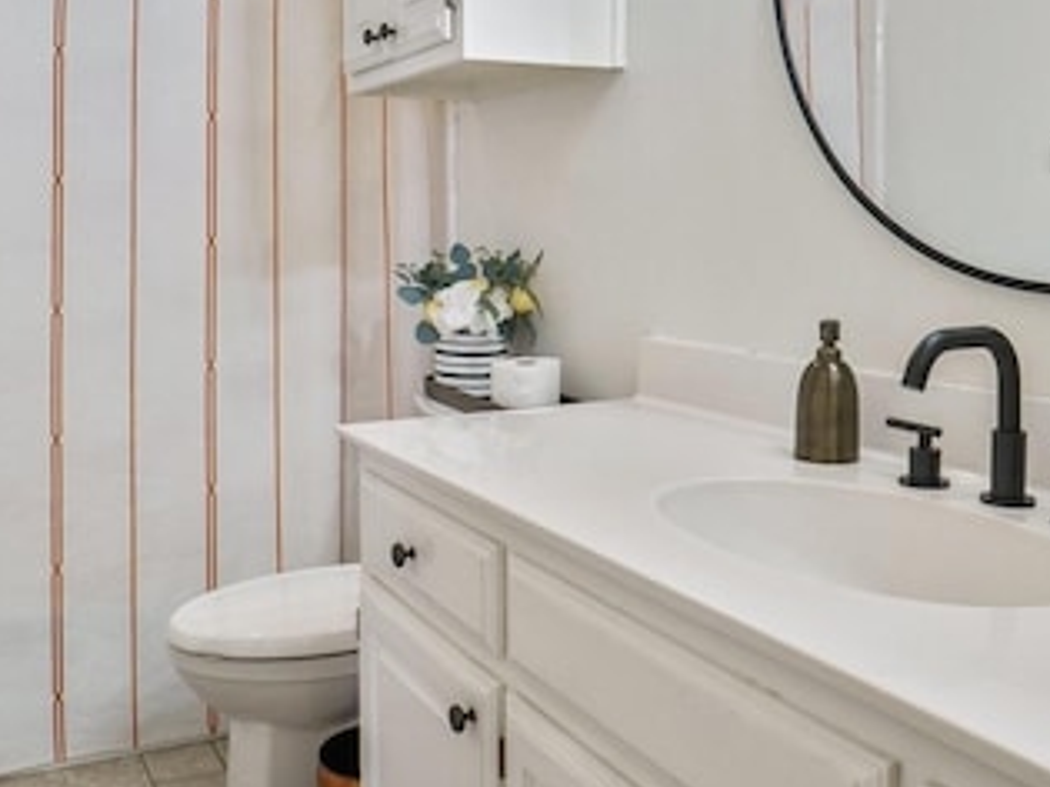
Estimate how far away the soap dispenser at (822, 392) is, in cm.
137.7
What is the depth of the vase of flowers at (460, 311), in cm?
215.2
